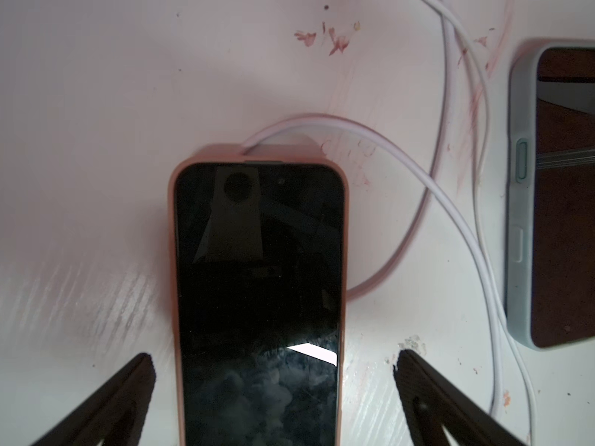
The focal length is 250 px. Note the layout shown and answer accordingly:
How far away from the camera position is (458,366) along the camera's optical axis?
15.6cm

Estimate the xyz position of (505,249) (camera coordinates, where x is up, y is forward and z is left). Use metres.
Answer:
(-0.014, 0.156, -0.118)

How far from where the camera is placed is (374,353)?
0.140m

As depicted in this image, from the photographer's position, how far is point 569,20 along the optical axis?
0.151m

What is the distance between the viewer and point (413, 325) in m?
0.145

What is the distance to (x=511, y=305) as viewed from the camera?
0.512 feet

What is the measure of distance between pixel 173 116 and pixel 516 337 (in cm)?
21.5

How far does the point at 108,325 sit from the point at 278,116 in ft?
0.382

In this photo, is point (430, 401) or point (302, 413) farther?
point (302, 413)

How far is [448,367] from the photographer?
0.154 m

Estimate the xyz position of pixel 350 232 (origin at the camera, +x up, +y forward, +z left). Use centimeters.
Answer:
(-0.4, 12.9, -2.6)

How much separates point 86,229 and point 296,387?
0.115 meters

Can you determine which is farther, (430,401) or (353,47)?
(353,47)

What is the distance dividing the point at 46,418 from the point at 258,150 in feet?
0.479

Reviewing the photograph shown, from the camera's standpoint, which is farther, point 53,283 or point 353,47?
point 353,47

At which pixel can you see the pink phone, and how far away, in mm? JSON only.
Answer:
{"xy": [256, 288], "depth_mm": 108}

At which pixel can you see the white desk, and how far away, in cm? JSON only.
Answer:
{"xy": [37, 194], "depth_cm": 9.2}

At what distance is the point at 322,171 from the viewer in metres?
0.111

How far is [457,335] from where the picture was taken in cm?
15.3
